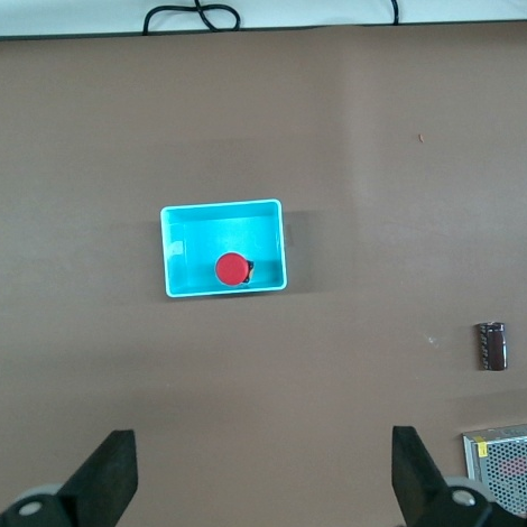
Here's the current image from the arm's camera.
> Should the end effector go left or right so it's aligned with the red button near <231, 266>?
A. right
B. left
B.
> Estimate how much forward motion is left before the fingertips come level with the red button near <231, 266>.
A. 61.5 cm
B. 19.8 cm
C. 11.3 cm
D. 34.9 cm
D.
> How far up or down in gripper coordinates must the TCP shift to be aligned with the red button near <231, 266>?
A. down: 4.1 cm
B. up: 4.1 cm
B.
